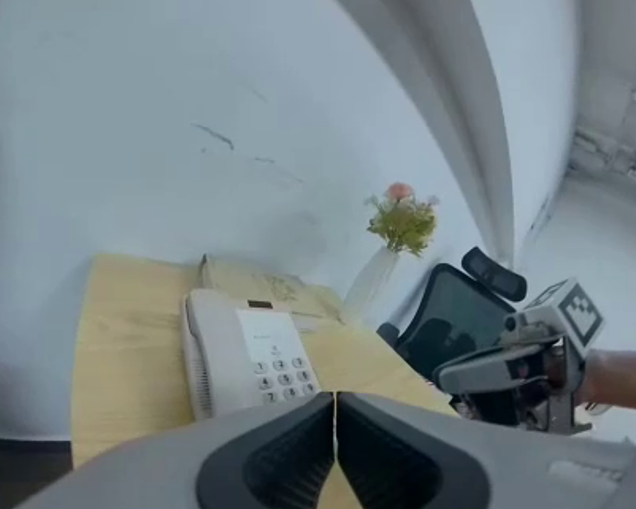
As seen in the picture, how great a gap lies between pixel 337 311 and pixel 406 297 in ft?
2.108

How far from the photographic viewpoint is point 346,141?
1.752ft

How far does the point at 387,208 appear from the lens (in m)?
0.481

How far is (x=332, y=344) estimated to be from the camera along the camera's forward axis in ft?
1.509

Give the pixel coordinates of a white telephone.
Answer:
(245, 355)

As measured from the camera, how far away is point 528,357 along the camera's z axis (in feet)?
0.532

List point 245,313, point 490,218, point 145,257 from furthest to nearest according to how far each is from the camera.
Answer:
point 490,218 > point 145,257 > point 245,313

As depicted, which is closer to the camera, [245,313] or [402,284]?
[245,313]

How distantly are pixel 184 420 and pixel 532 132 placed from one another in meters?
1.402

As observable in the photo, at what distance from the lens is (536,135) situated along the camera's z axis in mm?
822

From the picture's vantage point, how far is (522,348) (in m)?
0.178

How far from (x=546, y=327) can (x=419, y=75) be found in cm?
67.5

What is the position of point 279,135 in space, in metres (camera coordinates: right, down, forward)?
(-0.076, -0.232, 0.447)

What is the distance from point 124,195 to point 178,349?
0.875ft

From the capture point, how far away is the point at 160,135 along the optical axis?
13.23 inches

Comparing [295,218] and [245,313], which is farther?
[295,218]

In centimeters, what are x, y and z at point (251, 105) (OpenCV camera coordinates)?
(-12.1, -26.5, 39.2)

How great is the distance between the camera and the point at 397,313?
112.8 centimetres
